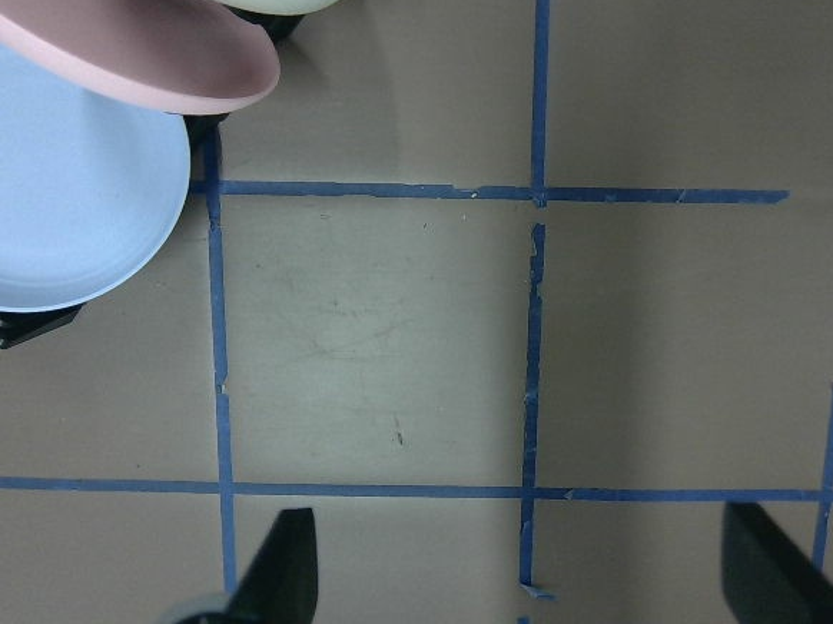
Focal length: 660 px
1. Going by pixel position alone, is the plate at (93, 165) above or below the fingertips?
above
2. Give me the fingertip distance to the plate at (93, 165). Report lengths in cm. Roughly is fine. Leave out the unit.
43
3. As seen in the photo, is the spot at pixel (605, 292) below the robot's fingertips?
no
